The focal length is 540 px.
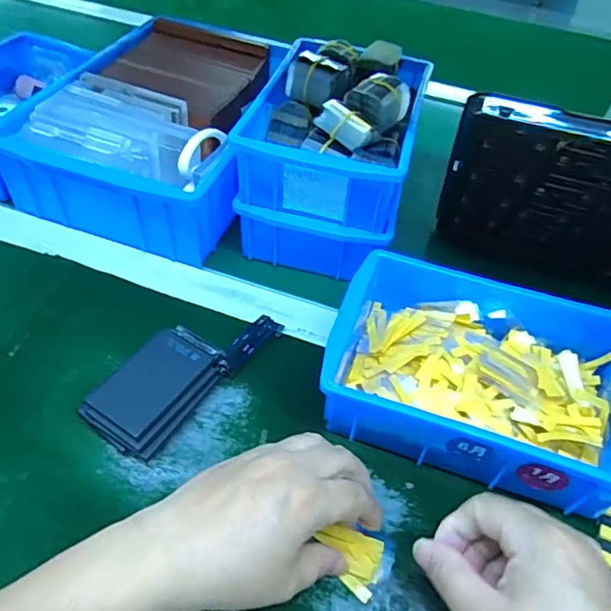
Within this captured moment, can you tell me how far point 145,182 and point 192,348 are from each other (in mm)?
139

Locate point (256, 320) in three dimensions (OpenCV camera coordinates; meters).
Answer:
(-0.039, 0.012, 0.437)

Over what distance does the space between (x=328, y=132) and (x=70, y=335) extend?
0.830 ft

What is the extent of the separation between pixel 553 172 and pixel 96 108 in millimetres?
391

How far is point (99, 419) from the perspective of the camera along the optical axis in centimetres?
35.0

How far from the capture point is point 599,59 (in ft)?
2.461

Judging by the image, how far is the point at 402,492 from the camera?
0.352 metres

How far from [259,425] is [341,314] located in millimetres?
96

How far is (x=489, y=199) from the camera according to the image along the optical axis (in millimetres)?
443

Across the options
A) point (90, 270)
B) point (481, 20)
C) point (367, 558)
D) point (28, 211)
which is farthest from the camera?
point (481, 20)

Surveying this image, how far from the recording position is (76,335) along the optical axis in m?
0.414

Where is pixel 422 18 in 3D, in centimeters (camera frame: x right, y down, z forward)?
(17.8, -43.9, 83.2)

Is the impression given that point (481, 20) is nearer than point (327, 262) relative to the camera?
No

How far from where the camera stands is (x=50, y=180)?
1.536 ft

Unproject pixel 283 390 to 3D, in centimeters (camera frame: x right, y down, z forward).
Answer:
(-1.6, 6.3, 40.3)

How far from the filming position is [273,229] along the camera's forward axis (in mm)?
457

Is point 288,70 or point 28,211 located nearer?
point 288,70

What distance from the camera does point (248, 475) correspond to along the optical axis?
0.282 meters

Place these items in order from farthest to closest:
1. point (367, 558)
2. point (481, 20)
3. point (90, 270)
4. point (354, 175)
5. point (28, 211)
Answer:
point (481, 20) → point (28, 211) → point (90, 270) → point (354, 175) → point (367, 558)

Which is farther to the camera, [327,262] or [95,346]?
[327,262]

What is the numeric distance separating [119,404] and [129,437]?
0.024 meters

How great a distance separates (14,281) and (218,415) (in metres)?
0.215

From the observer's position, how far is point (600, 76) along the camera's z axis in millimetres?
757
